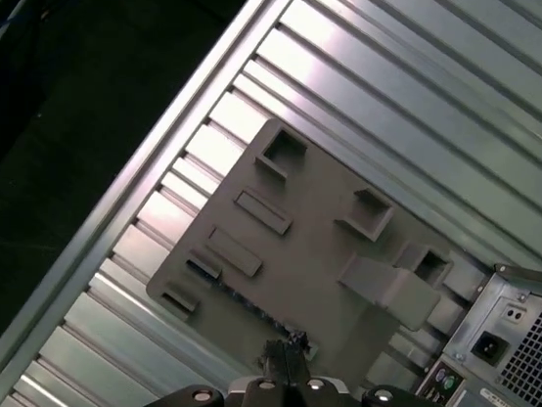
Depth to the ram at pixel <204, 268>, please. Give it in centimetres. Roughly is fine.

The depth is 34 cm.

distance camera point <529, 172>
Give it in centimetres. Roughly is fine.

39 cm.

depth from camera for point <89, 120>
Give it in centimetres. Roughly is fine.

It's 116 cm away.

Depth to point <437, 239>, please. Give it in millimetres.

Around 379 mm.

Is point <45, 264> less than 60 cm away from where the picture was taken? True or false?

false

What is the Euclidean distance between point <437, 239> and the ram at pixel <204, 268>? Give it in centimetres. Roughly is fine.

Approximately 22 cm.

